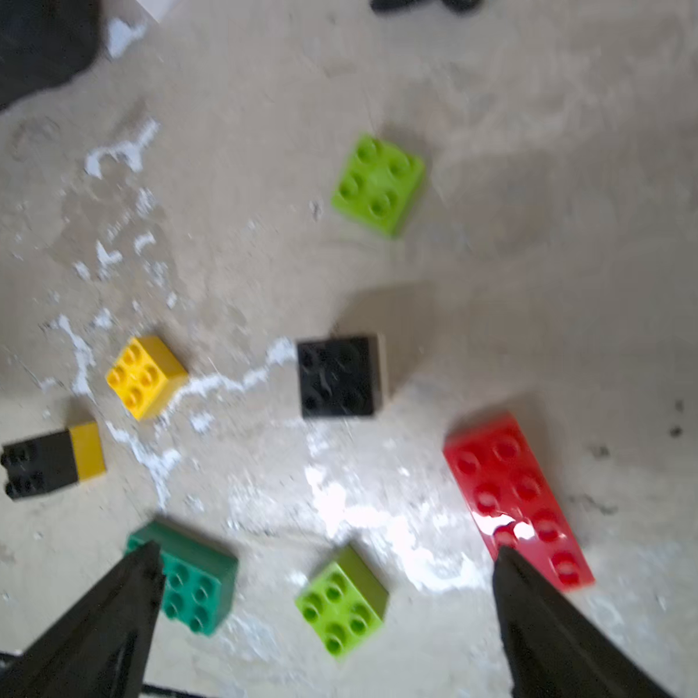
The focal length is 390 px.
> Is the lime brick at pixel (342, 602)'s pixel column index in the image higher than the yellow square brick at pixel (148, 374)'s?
yes
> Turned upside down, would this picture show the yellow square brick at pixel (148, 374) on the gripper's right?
yes
